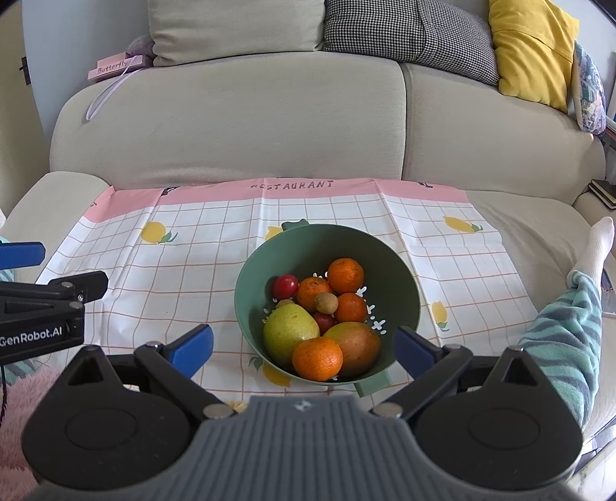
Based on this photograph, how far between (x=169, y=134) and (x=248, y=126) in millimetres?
188

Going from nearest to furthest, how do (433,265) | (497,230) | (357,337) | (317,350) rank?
(317,350) < (357,337) < (433,265) < (497,230)

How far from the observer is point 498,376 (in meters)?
0.061

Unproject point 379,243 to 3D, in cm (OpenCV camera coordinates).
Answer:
(9.0, -1.9, 34.1)

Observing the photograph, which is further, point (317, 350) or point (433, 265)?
point (433, 265)

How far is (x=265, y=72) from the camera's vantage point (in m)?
0.534

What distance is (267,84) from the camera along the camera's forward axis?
54.3cm

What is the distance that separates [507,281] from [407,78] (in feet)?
1.647

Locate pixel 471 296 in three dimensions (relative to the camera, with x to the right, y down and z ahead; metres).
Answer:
(0.255, 0.057, 0.386)

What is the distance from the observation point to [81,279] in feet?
0.435

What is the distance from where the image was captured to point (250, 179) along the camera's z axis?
2.054ft

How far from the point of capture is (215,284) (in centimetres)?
39.3

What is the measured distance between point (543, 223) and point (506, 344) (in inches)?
16.46

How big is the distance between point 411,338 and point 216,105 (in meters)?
0.622

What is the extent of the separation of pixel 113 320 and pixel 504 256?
649mm

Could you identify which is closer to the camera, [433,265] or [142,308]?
[142,308]

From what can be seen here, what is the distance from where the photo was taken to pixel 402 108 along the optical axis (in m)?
0.575

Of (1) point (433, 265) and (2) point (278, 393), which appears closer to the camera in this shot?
(2) point (278, 393)

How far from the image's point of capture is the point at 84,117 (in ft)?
1.706

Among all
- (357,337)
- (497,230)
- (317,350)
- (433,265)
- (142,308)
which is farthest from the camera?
(497,230)

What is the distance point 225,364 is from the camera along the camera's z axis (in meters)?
0.313

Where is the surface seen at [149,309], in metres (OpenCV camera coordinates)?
(-0.214, 0.069, 0.356)

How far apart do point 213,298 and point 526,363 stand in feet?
1.205
